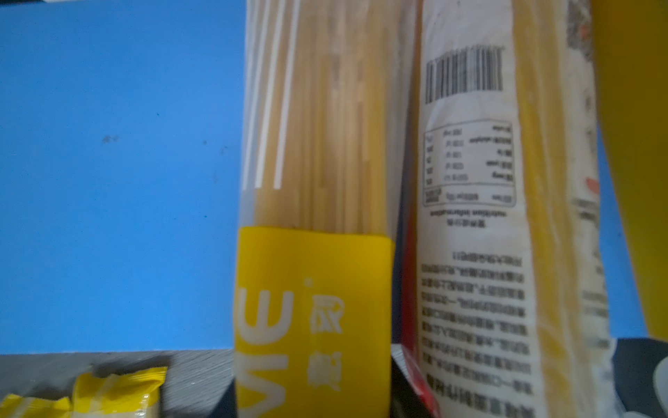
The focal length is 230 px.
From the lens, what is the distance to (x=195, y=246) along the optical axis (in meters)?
0.12

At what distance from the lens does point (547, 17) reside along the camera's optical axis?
0.10 metres

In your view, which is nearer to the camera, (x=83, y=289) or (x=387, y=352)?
(x=387, y=352)

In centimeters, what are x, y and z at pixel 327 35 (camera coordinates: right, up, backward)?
(0.3, 5.9, -8.3)

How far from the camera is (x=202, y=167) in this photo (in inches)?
5.10

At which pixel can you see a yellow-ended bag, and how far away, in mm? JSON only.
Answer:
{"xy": [314, 145], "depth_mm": 77}

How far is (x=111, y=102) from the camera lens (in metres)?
0.14

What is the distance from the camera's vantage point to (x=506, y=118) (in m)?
0.09

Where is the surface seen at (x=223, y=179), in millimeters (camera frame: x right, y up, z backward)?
(-53, 16, -128)

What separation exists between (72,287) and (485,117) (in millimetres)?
209

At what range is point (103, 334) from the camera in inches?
4.68

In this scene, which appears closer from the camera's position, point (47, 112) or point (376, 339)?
point (376, 339)

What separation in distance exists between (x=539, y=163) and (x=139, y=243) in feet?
0.60

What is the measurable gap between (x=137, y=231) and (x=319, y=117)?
0.380 feet

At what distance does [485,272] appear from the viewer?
0.08 meters

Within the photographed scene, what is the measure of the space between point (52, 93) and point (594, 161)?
0.28 m

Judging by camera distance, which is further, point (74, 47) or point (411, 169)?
point (74, 47)

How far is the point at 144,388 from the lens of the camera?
0.760 feet
